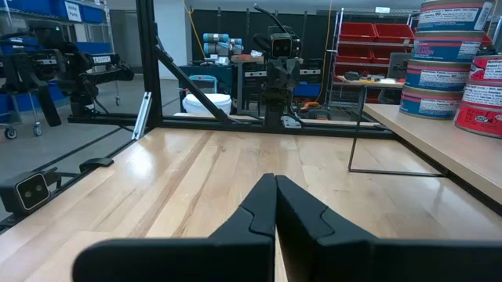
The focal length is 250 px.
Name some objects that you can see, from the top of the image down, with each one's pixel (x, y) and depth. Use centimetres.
1. blue plastic bin: [89, 14], 414.3 cm
2. red plastic bin: [350, 31], 369.6 cm
3. red plastic bin: [387, 33], 369.8 cm
4. blue tin can: [441, 46], 36.0 cm
5. red plastic bin: [352, 54], 374.5 cm
6. red plastic bin: [380, 55], 372.0 cm
7. blue tin can: [422, 74], 38.2 cm
8. white bucket: [191, 104], 228.6 cm
9. blue tin can: [434, 104], 38.1 cm
10. blue plastic bin: [3, 106], 324.7 cm

